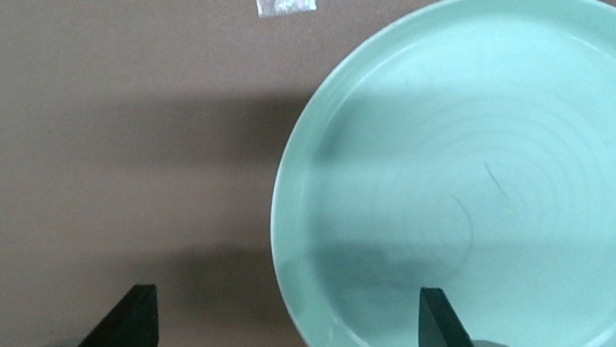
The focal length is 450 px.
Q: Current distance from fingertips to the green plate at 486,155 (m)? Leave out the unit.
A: 0.098
